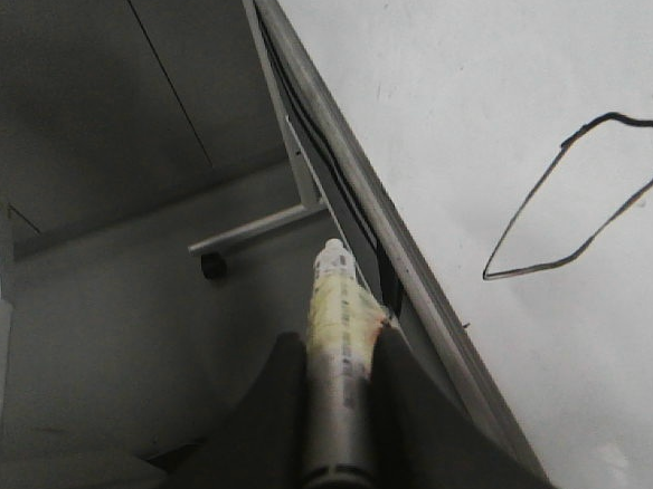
Input: In the actual world, pixel (448, 163) is how far from pixel (299, 101) in centimetres? Reply in plain English.
Output: Roughly 17.0cm in a straight line.
Input: Now find how far pixel (633, 238) is from pixel (528, 317). In centimetres, please. Reply in plain English.
Output: Estimated: 5.6cm.
Input: camera to pixel (528, 317) distance pls
In centimetres, please. Reply in plain English.
Output: 22.8cm.
Input: What distance separates pixel (299, 101) from the camera in centimetres? Reply in plain English.
Output: Roughly 39.7cm from the viewpoint.
Input: dist pixel (140, 300) to pixel (141, 231) in centimetres? Reply in plain English.
Output: About 19.6cm apart.
Input: Report the depth value at pixel (448, 163). In centimetres, please. Reply in plain English.
Output: 26.1cm or so.
